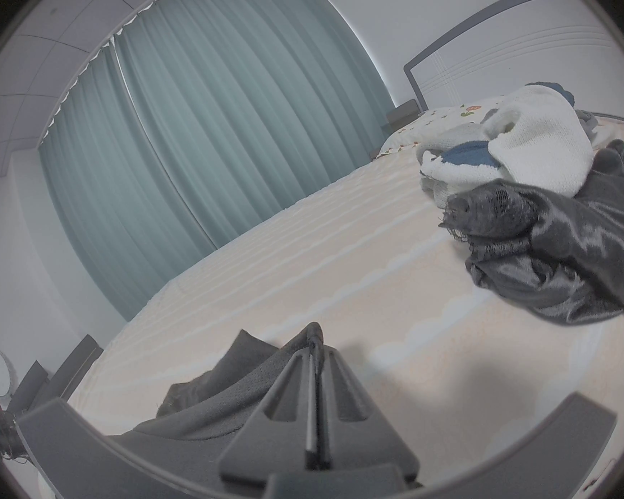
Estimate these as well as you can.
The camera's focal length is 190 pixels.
[INFO] the surface at 439,299 z-depth: 11.2cm
[INFO] depth at the surface at 398,149: 76.0cm
[INFO] nearer of the surface at 401,343 and the surface at 320,91: The surface at 401,343
[INFO] the surface at 259,170 camera depth: 117.4cm
[INFO] camera depth of the surface at 191,116: 95.6cm
[INFO] point-to-point distance the surface at 191,116–the surface at 320,91: 89.0cm
